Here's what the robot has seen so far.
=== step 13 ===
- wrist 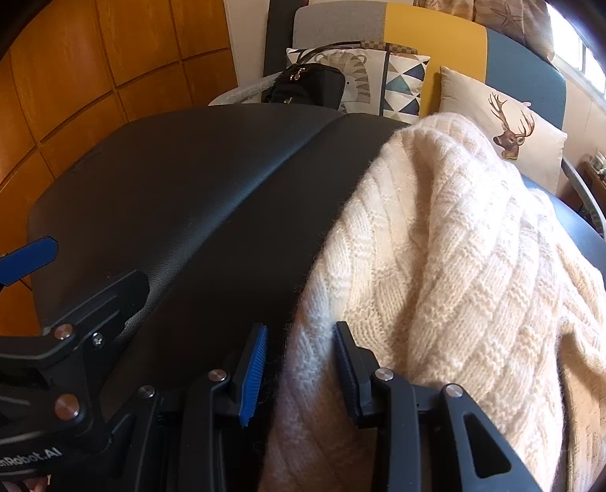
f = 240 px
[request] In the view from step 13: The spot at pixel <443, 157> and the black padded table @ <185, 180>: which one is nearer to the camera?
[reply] The spot at pixel <443, 157>
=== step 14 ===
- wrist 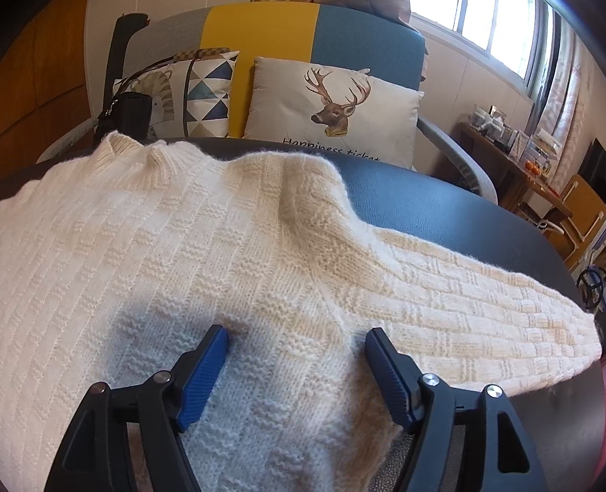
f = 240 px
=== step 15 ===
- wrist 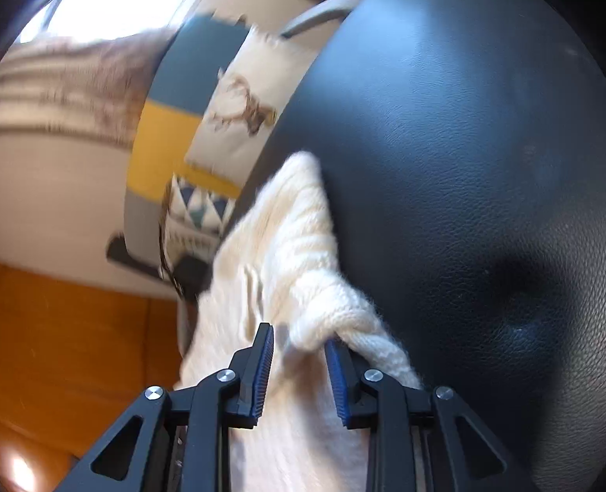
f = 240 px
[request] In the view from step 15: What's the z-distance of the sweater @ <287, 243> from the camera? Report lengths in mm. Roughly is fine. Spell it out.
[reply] One hundred forty-eight millimetres
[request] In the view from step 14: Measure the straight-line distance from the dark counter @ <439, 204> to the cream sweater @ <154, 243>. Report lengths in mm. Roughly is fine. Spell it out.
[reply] Two hundred seventy-five millimetres
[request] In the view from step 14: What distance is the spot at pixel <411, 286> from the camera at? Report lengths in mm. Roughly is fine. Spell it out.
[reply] One hundred forty-three millimetres
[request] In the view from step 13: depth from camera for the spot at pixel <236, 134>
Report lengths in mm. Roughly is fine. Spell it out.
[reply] Three hundred thirty-seven millimetres
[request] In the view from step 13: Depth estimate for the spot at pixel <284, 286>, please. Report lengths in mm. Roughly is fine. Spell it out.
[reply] One hundred fifty-eight millimetres
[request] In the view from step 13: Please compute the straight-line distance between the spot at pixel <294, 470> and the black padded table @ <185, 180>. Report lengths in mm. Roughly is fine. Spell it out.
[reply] Two hundred ninety-five millimetres
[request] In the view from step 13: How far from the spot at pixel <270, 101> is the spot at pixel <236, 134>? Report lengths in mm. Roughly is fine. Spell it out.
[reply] Five hundred fifty-eight millimetres
